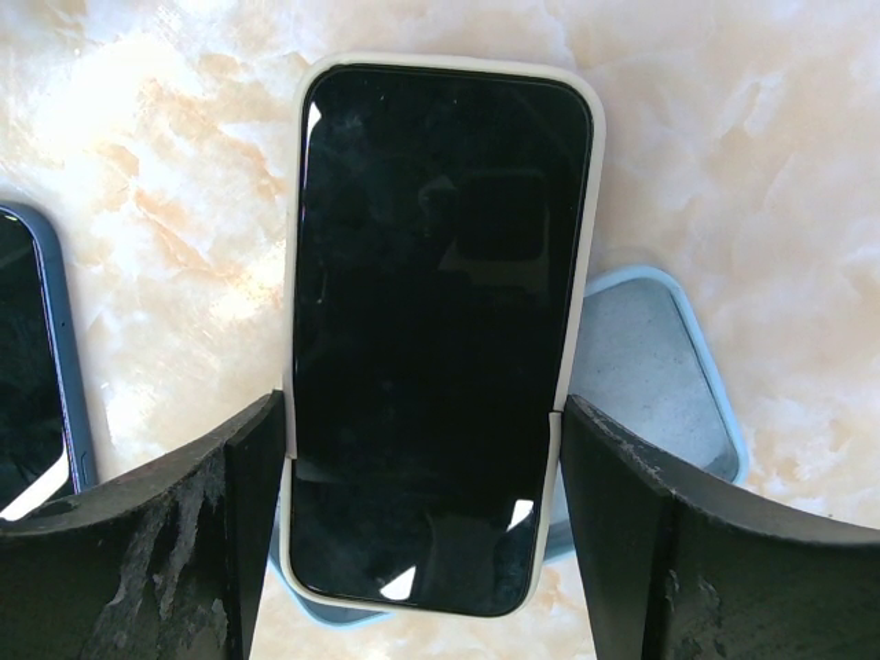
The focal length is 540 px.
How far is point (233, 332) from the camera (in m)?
0.163
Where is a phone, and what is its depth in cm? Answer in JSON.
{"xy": [444, 206], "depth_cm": 13.3}
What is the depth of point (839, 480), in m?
0.173
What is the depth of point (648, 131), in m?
0.140
